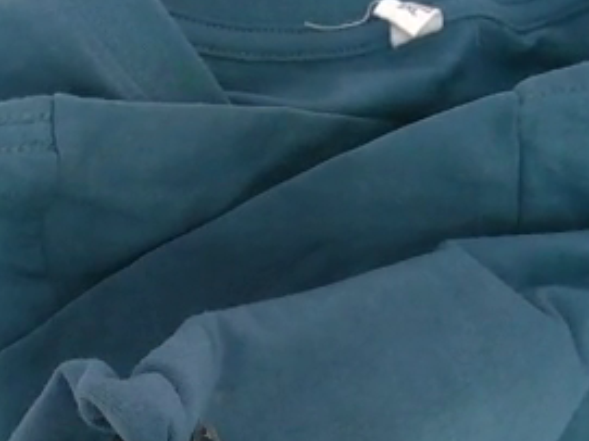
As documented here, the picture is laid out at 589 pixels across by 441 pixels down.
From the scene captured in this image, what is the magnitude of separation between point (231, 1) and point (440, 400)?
4.85 inches

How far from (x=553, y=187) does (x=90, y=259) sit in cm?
11.8

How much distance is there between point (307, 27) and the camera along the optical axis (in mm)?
249

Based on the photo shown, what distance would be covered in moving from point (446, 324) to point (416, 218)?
0.117ft

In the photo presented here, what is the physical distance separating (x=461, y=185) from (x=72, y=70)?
0.101 meters

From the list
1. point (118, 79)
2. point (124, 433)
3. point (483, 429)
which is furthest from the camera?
point (118, 79)

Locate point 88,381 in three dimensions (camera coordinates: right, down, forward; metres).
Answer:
(-0.033, 0.026, 0.133)

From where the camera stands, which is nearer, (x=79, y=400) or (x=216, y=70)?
(x=79, y=400)

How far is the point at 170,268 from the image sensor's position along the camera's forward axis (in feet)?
0.691

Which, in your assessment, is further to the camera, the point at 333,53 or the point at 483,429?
the point at 333,53

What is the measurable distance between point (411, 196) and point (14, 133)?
3.90 inches

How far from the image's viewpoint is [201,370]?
6.52 inches

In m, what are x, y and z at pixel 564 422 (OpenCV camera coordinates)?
(0.063, 0.048, 0.204)

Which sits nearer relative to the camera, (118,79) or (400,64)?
(118,79)

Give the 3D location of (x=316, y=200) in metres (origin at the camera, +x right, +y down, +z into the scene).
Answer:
(0.005, -0.004, 0.219)

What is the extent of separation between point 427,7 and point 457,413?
0.125 metres

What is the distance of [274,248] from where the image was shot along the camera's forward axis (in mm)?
217

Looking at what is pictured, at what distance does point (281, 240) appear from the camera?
8.56 inches

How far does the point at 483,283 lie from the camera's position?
0.208 m

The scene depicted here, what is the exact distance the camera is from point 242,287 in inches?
8.42

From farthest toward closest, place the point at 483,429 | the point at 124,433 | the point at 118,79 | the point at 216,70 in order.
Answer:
the point at 216,70 → the point at 118,79 → the point at 483,429 → the point at 124,433

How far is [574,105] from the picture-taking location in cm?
22.6

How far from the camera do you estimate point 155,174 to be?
0.693 feet
